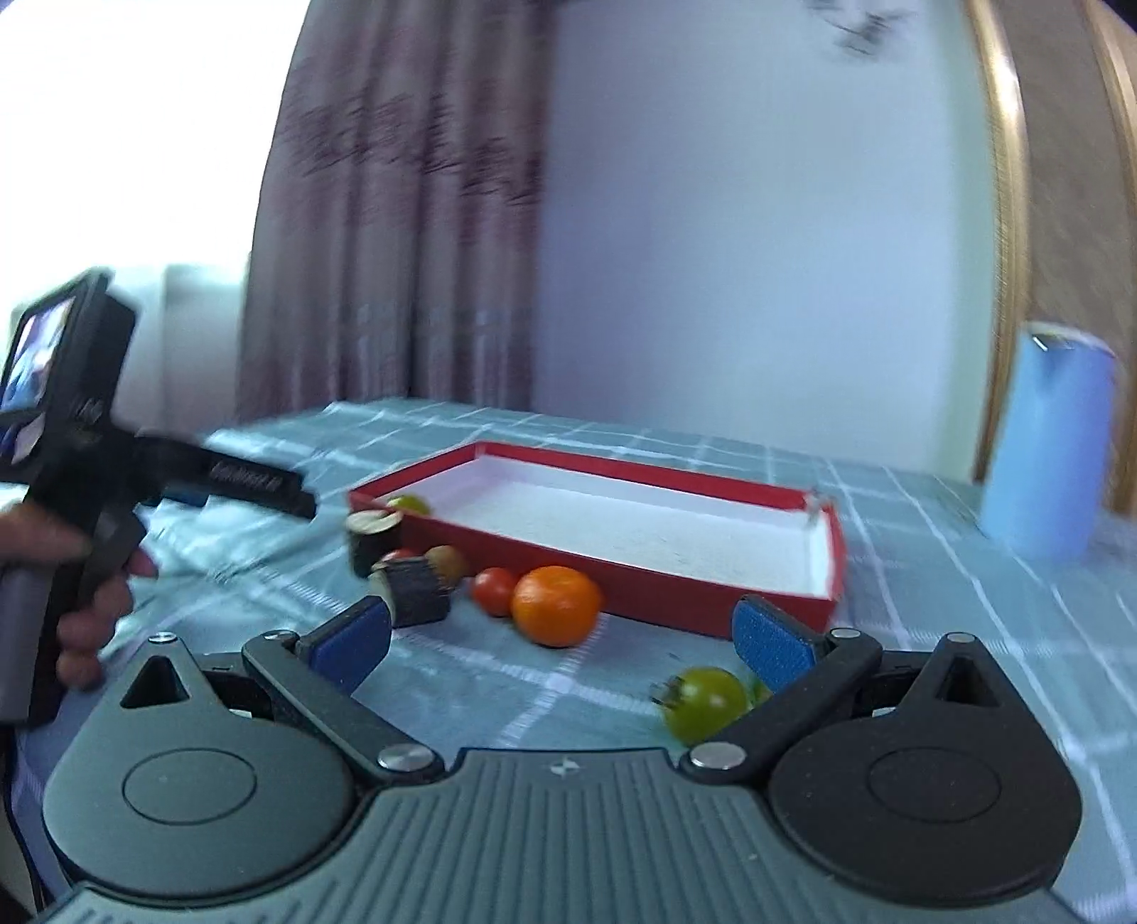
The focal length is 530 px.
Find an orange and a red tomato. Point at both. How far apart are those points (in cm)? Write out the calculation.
Orange: at (554, 604), depth ≈ 24.9 cm
Red tomato: at (491, 591), depth ≈ 27.6 cm
Offset across the image ≈ 3.4 cm
Depth offset = 27.6 - 24.9 = 2.7 cm
Straight-line distance = sqrt(offset across the image^2 + depth offset^2) = sqrt(3.4^2 + 2.7^2) = 4.3 cm
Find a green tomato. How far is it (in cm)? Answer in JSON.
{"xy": [701, 701], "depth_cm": 18.1}
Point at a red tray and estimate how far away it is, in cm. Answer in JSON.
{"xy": [673, 546], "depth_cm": 37.7}
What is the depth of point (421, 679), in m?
0.22
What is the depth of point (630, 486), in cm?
46.2
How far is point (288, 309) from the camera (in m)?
0.99
